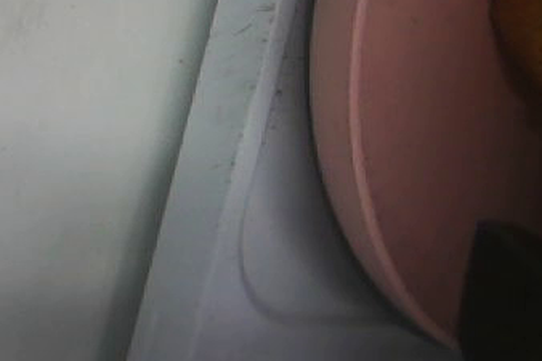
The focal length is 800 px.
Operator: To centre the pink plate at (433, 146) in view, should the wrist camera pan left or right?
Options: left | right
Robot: right
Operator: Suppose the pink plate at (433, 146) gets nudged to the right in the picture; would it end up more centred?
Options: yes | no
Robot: no
